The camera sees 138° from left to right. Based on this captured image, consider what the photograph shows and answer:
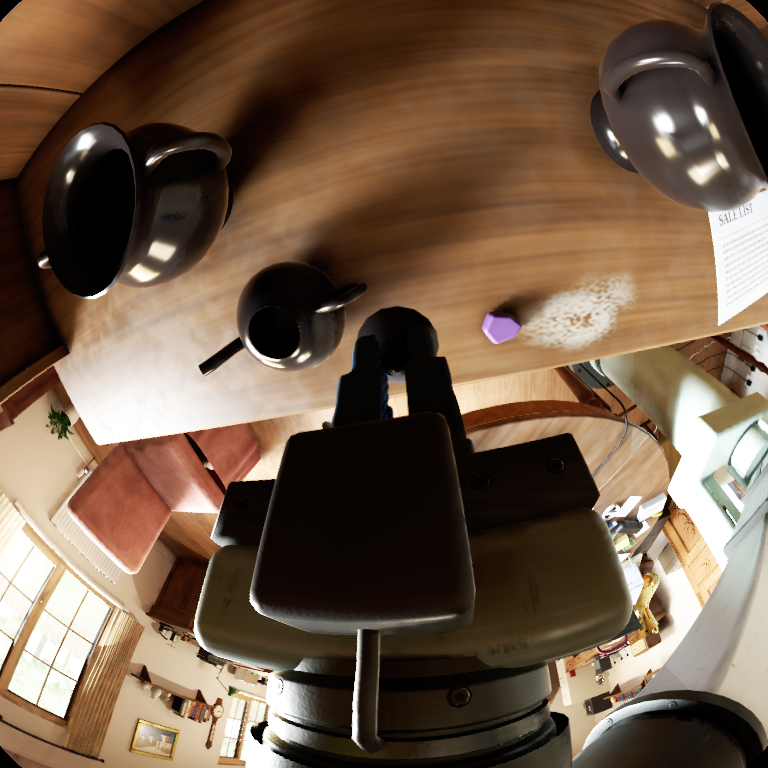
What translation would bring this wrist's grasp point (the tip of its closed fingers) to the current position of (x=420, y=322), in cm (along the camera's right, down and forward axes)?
(1.2, -1.6, 0.2)

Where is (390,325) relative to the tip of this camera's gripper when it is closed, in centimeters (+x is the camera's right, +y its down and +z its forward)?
(-0.3, -1.4, -0.1)

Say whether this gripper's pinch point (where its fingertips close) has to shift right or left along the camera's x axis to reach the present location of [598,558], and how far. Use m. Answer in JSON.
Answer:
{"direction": "right", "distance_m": 0.034}

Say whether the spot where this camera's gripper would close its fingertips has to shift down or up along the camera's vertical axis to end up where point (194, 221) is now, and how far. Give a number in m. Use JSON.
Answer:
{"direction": "up", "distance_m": 0.087}

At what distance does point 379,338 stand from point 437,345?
0.106 ft

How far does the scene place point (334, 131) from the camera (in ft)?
0.65

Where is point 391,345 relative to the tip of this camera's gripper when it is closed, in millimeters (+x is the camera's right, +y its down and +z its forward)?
(-3, -4, -1)

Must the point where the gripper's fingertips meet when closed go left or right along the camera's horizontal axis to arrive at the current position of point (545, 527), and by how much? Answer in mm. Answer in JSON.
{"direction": "right", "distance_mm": 25}

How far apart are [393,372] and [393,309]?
0.113 feet

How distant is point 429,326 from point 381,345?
2.7 centimetres

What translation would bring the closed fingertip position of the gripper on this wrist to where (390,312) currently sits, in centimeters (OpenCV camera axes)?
(-0.3, -2.1, 0.1)

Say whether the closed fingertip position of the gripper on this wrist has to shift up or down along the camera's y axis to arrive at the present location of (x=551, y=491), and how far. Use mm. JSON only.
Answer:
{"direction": "down", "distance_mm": 38}

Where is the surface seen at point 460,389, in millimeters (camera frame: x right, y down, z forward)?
(344, 25, 1405)

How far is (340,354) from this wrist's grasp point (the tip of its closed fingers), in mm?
146

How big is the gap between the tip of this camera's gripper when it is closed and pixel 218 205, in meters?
0.16

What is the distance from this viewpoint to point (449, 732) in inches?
1.02

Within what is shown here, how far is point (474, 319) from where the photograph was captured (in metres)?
0.27

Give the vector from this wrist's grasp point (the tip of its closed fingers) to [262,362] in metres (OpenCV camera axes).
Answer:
(-0.100, -0.002, 0.075)

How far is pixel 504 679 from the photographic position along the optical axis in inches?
1.29

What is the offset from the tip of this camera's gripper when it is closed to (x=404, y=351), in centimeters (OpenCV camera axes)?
(0.3, 0.0, -1.0)
